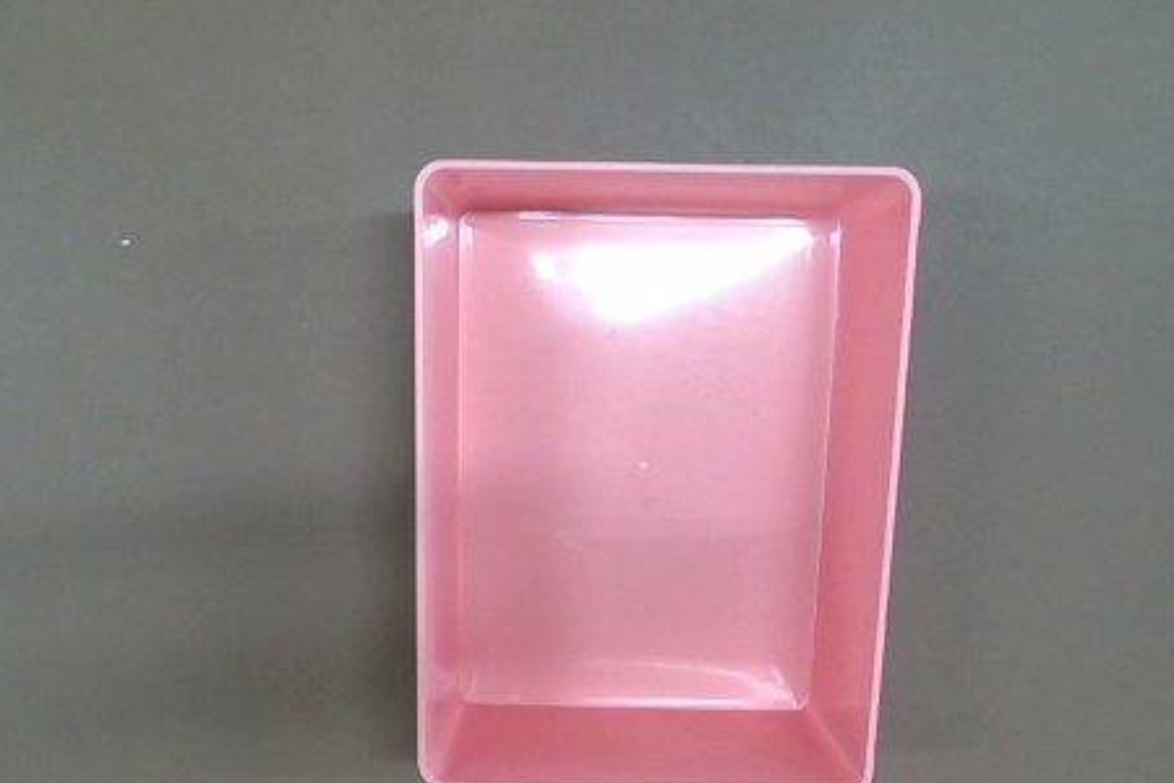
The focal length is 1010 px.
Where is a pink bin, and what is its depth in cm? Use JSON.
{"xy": [663, 345], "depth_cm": 58.8}
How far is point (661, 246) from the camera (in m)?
0.577
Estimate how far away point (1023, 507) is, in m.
0.599
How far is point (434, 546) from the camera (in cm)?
55.1
